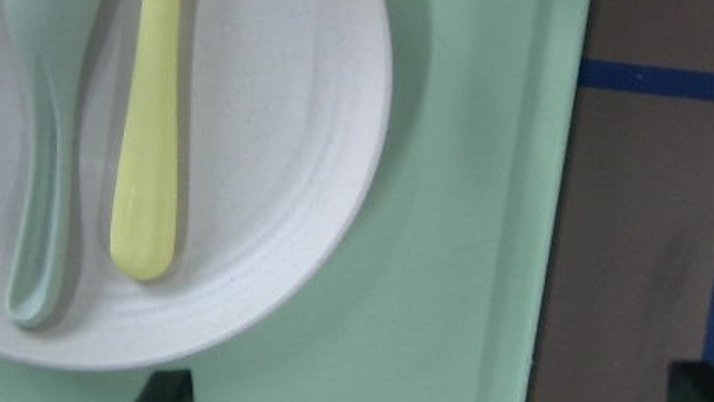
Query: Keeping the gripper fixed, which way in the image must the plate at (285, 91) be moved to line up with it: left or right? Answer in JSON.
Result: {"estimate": "right"}
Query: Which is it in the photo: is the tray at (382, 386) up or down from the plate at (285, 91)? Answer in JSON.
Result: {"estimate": "down"}
